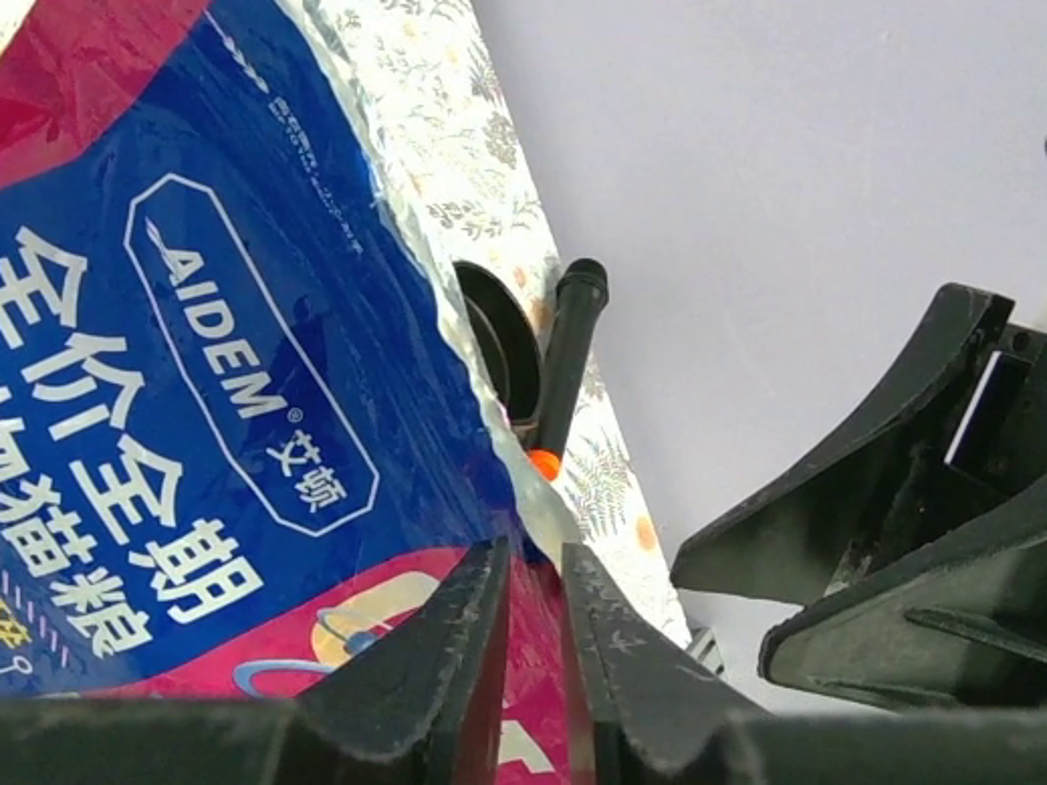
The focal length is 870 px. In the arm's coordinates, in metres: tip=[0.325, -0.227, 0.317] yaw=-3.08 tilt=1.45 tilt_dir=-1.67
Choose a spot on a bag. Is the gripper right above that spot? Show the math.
Bag: pixel (148, 360)
Where the gripper would land: (186, 648)
Gap right in the picture ≈ -0.041 m
Gap up in the picture ≈ 0.044 m
Picture right, in the arm's axes = (cos(yaw), sin(yaw)) = (cos(-3.08), sin(-3.08)) = (-0.998, -0.062)
Picture up, in the arm's axes = (-sin(yaw), cos(yaw)) = (0.062, -0.998)
Move = gap right × picture right + gap up × picture up = -0.041 × (-0.998, -0.062) + 0.044 × (0.062, -0.998) = (0.044, -0.041) m
New position = tip + move = (0.325, -0.227) + (0.044, -0.041) = (0.369, -0.268) m
Length of the move = √(0.044² + (-0.041)²) = 0.060 m
Lined up (within 0.02 m)? 0.060 ≥ 0.02, so no
